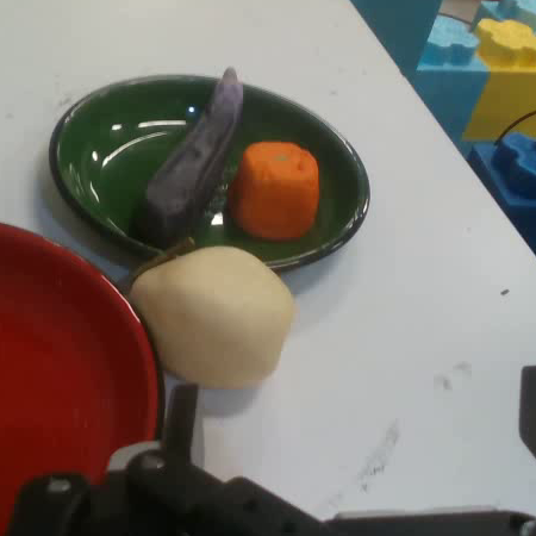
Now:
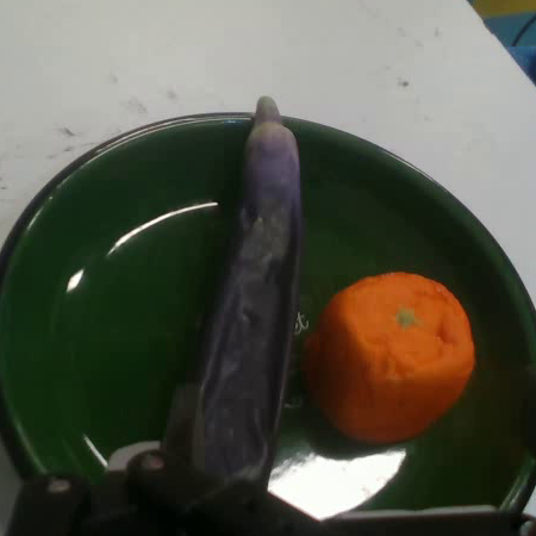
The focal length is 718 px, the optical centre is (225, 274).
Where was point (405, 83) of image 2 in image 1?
[333, 93]
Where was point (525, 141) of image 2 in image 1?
[407, 128]
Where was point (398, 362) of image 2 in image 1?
[270, 173]
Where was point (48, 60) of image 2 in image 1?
[108, 55]
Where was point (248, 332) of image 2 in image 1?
[192, 157]
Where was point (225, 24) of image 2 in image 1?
[222, 51]
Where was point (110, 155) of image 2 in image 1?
[133, 85]
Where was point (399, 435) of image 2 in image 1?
[275, 230]
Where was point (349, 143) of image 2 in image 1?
[278, 99]
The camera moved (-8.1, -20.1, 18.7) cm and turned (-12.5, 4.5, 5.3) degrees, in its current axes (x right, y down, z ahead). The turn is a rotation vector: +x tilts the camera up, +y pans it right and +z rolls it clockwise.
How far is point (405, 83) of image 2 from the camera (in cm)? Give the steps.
In image 1: (333, 93)
Lens distortion: small
With the camera's turn undone = (333, 93) rotated by (12.5, -4.5, -5.3) degrees = (256, -91)
Parallax in y = -91 - 83 = -174 px
Pixels from centre = -91 - 274 = -365 px
Depth = (focal length · move down - pixels from centre · move ahead) / parallax = (718 · (-20.1) - (-365) · 18.7) / (-174) = (-14431.8 - (-6825.5)) / (-174) = -7606.3 / (-174) = 43.7 cm
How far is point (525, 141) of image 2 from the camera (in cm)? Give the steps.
In image 1: (407, 128)
Lens distortion: small
With the camera's turn undone = (407, 128) rotated by (12.5, -4.5, -5.3) degrees = (337, -56)
Parallax in y = -56 - 141 = -197 px
Pixels from centre = -56 - 274 = -330 px
Depth = (focal length · move down - pixels from centre · move ahead) / parallax = (718 · (-20.1) - (-330) · 18.7) / (-197) = (-14431.8 - (-6171)) / (-197) = -8260.8 / (-197) = 41.9 cm
